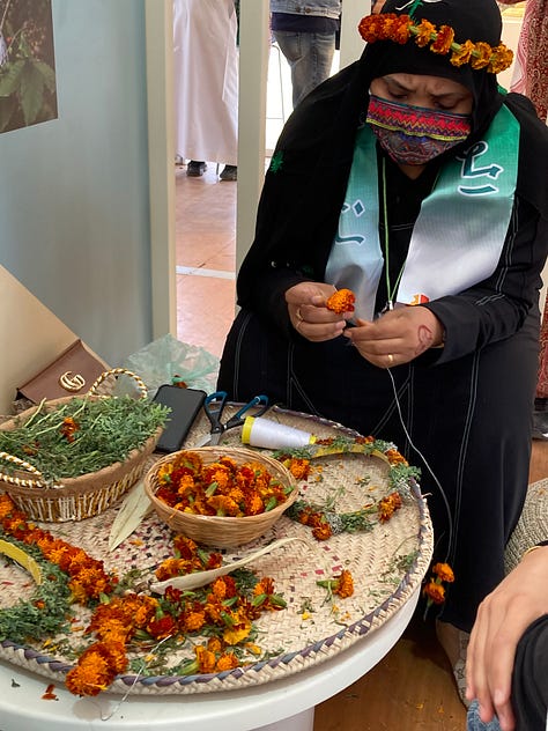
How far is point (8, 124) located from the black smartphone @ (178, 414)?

60 centimetres

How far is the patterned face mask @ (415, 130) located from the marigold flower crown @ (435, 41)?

13 centimetres

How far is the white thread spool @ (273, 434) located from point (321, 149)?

48 centimetres

